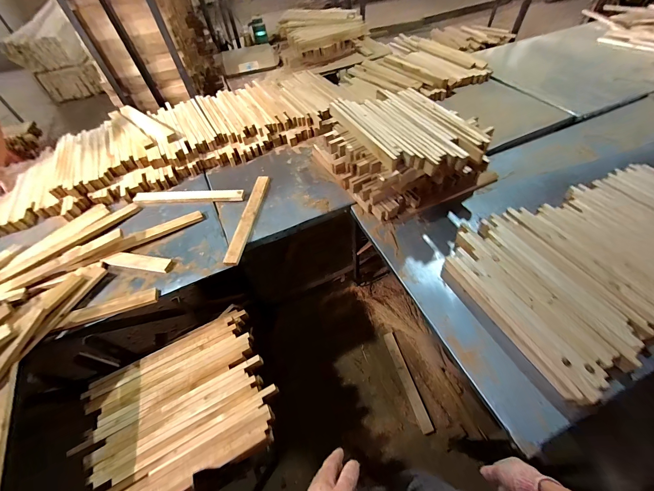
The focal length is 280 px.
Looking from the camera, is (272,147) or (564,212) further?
(272,147)

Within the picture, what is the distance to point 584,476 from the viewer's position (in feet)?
3.374

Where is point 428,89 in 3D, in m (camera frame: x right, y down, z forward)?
(0.602, -0.917, 1.626)

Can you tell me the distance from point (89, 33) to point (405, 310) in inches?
89.96

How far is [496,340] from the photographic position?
808 mm

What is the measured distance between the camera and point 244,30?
2.089 metres

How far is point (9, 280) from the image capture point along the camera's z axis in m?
0.921

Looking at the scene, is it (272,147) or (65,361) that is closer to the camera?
(65,361)

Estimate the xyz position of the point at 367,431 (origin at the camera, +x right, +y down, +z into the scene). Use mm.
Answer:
(187, 840, 1252)

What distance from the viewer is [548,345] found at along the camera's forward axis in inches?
29.25

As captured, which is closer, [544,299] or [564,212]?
[544,299]

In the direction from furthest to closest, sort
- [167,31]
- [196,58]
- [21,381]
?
[196,58]
[167,31]
[21,381]

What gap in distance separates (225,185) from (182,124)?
45.4 centimetres

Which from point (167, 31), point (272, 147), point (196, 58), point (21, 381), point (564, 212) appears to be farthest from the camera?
point (196, 58)

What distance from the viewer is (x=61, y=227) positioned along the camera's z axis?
1149 millimetres

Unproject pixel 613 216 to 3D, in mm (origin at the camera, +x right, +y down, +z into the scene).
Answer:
(1011, -101, 973)

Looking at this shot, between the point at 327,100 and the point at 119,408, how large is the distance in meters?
1.579

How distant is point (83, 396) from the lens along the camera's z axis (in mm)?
863

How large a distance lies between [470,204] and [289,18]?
6.206 ft

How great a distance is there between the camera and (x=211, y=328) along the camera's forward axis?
3.317ft

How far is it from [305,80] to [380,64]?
50.5 centimetres

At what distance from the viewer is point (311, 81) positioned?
5.510ft

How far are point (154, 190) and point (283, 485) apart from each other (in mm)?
1379
